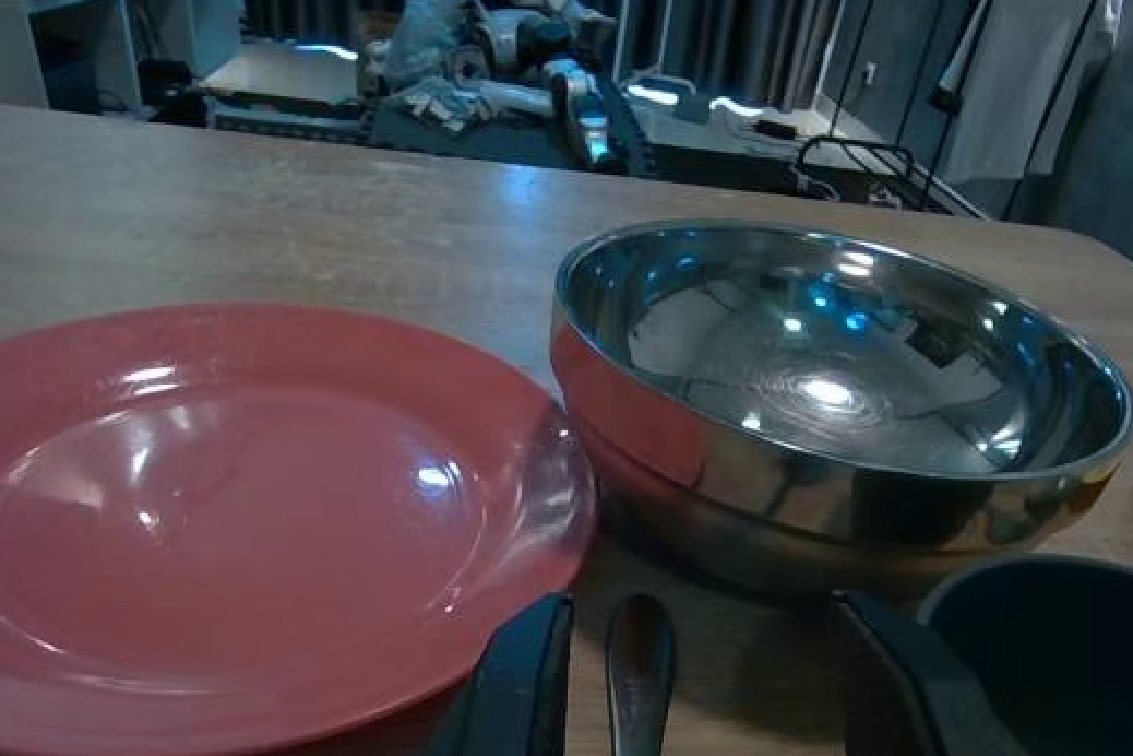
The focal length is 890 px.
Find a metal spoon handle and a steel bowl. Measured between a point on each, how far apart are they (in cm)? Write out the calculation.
Metal spoon handle: pixel (638, 636), depth: about 24.0 cm
Steel bowl: pixel (824, 407), depth: about 30.2 cm
Gap in the image plane: about 9.6 cm
Depth gap = 30.2 - 24.0 = 6.2 cm
Straight-line distance = sqrt(gap in the image plane^2 + depth gap^2) = sqrt(9.6^2 + 6.2^2) = 11.4 cm
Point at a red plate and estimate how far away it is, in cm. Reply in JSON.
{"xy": [206, 532], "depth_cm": 24.7}
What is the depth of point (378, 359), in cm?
32.7
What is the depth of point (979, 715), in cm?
8.0
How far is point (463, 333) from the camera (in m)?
0.38
